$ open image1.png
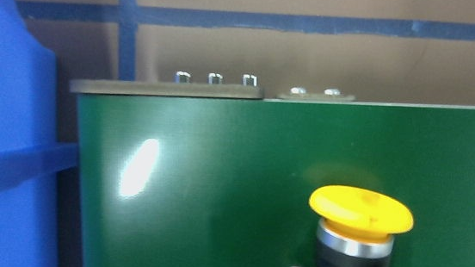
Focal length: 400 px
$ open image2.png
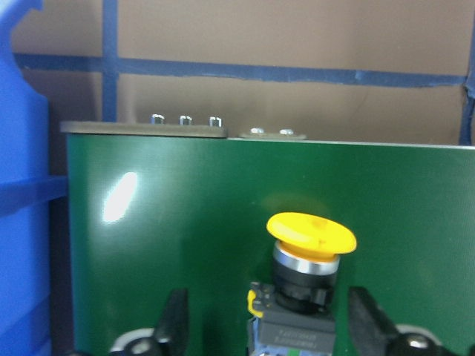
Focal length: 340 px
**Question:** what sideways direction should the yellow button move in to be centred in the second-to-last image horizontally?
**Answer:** left

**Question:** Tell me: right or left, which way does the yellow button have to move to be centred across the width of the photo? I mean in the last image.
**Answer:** left

